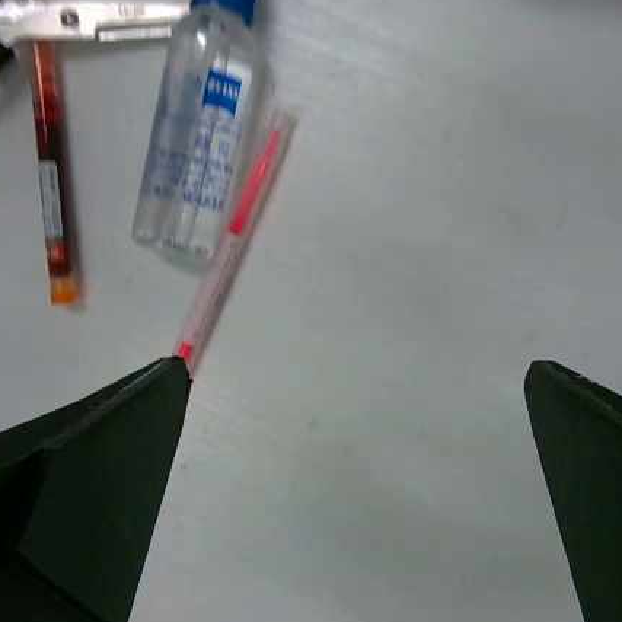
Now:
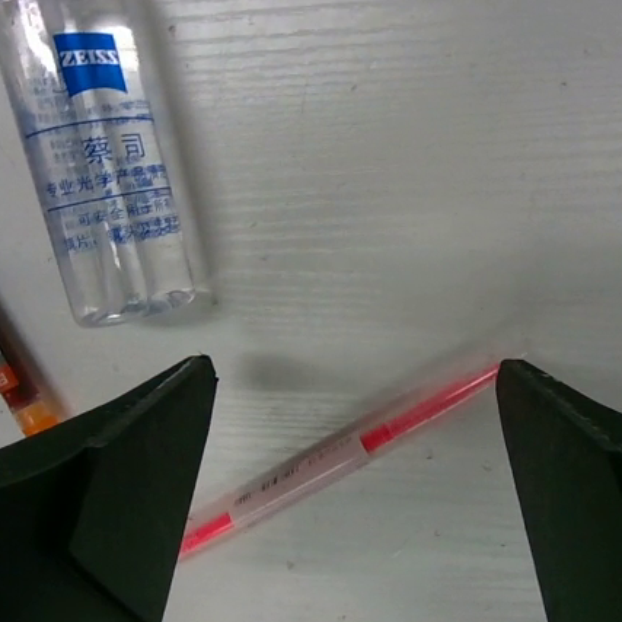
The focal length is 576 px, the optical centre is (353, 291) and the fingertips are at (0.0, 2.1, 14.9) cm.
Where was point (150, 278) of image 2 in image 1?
[191, 231]
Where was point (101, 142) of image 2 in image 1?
[206, 138]
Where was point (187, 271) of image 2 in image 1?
[214, 237]
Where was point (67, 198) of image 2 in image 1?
[170, 163]
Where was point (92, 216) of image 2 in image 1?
[179, 179]
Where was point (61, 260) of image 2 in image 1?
[143, 195]
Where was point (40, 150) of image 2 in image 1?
[167, 127]
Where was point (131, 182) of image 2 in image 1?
[211, 169]
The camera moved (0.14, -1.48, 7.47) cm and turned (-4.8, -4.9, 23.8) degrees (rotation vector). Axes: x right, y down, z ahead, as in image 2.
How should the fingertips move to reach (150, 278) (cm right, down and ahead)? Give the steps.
Match in image 1: (191, 231)
Lens distortion: small
With the camera's turn undone = (191, 231) rotated by (4.8, 4.9, -23.8) degrees = (221, 245)
Shift in x = 221 - 150 = 71 px
Pixels from centre = 221 - 353 = -132 px
Depth = (focal length * move right - pixels from centre * move ahead) / shift = (576 * 0.14 - (-132) * 7.47) / 71 = (80.64 - (-986.04)) / 71 = 1066.68 / 71 = 15.0 cm
Right of the camera = (x - centre x) * depth / focal length = (150 - 353) * 15.0 / 576 = -5.3 cm
Down from the camera = (y - centre y) * depth / focal length = (278 - 291) * 15.0 / 576 = -0.3 cm
Offset = (right, down, depth) - fingertips = (-5.3, -0.3, 15.0) - (0.0, 2.1, 14.9) = (-5.3, -2.4, 0.1) cm
Between the fingers? no
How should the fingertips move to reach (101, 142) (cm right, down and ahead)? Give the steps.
Match in image 1: (206, 138)
Lens distortion: small
With the camera's turn undone = (206, 138) rotated by (4.8, 4.9, -23.8) degrees = (195, 154)
Shift in x = 195 - 101 = 94 px
Pixels from centre = 195 - 353 = -158 px
Depth = (focal length * move right - pixels from centre * move ahead) / shift = (576 * 0.14 - (-158) * 7.47) / 94 = (80.64 - (-1180.26)) / 94 = 1260.9 / 94 = 13.4 cm
Right of the camera = (x - centre x) * depth / focal length = (101 - 353) * 13.4 / 576 = -5.9 cm
Down from the camera = (y - centre y) * depth / focal length = (142 - 291) * 13.4 / 576 = -3.5 cm
Offset = (right, down, depth) - fingertips = (-5.9, -3.5, 13.4) - (0.0, 2.1, 14.9) = (-5.9, -5.6, -1.5) cm
Between the fingers? no
